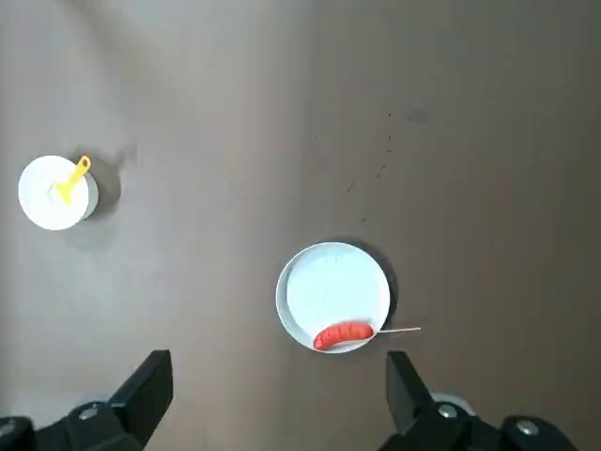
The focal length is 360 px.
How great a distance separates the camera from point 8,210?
2.086 ft

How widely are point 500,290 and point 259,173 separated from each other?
1.424ft

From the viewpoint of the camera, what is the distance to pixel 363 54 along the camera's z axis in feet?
1.87

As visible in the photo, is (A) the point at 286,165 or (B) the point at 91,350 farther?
(B) the point at 91,350

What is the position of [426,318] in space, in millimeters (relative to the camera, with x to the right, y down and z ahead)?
(206, 150, 597)

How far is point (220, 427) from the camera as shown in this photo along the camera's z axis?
0.64 meters

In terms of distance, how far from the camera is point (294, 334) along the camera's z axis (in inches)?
23.69

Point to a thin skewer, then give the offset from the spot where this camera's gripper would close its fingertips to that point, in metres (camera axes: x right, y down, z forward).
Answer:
(401, 330), offset (0.174, 0.116, 0.446)

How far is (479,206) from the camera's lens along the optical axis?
0.58 meters

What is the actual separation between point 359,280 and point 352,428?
0.26 meters

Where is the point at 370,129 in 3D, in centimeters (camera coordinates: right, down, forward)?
(10.9, -15.6, 57.9)

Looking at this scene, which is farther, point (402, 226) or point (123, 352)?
point (123, 352)

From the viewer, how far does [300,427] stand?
0.63 m

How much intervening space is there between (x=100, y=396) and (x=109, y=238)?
289mm

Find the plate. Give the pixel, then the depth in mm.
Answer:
[334, 282], 599 mm

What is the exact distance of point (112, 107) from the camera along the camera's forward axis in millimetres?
607

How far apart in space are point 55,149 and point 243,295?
0.41 meters

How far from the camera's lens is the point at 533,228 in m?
0.57
